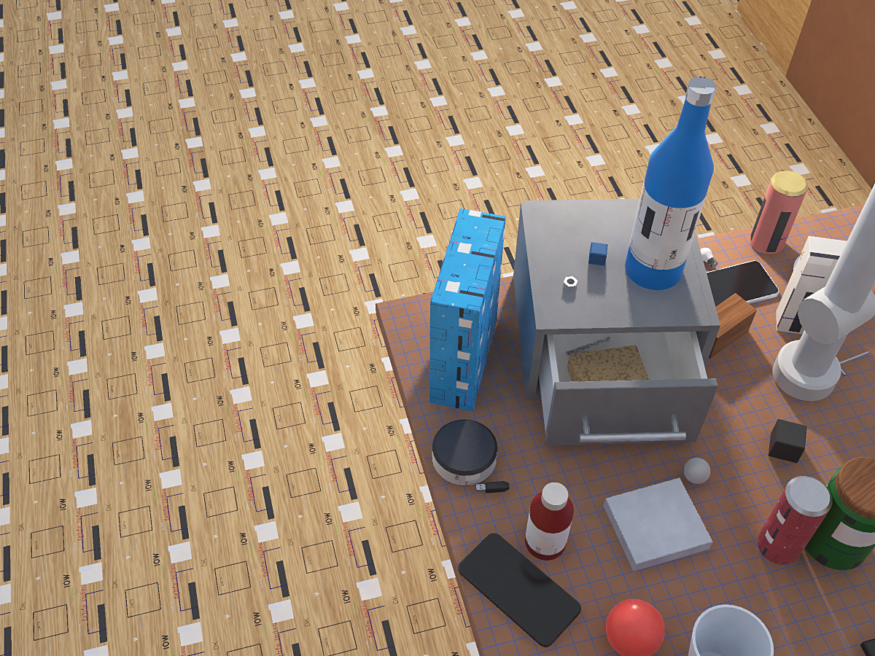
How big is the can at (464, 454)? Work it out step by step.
Actual size ≈ 8.7 cm
Opposite edges: (464, 420), (464, 485)
Apparent size = 485 − 420 = 65 px
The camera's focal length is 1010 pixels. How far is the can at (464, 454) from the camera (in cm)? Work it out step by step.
Distance from the camera = focal length × actual size ÷ apparent size = 1010 × 8.7 ÷ 65 = 135.2 cm
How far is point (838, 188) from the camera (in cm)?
257.9
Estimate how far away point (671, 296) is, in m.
1.312
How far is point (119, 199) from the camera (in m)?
2.530
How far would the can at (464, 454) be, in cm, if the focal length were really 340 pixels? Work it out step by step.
Distance from the camera = focal length × actual size ÷ apparent size = 340 × 8.7 ÷ 65 = 45.5 cm
